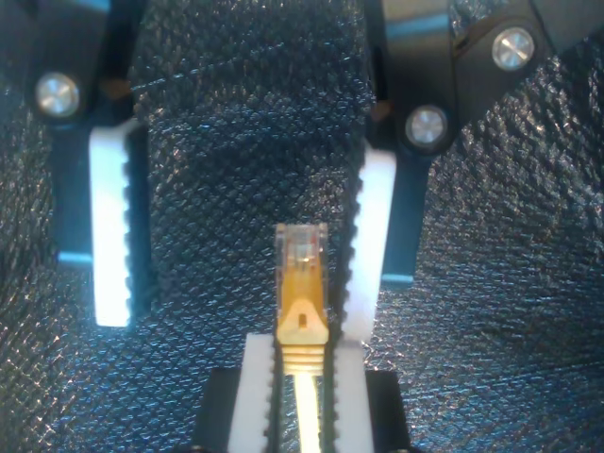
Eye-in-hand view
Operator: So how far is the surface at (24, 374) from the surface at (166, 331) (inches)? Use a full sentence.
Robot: The segment joining the surface at (24, 374) and the surface at (166, 331) has a length of 4.2 in.
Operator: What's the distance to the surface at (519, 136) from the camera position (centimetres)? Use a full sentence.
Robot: Measured from the camera, the surface at (519, 136) is 41.1 cm away.
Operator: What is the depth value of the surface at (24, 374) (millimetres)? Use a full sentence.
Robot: The surface at (24, 374) lies at roughly 412 mm from the camera.
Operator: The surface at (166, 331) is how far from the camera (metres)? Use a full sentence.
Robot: The camera sees the surface at (166, 331) at a depth of 0.408 m.
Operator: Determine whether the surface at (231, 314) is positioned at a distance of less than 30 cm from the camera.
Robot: Nope
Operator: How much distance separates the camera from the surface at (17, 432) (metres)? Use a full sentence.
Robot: Measured from the camera, the surface at (17, 432) is 0.409 m away.
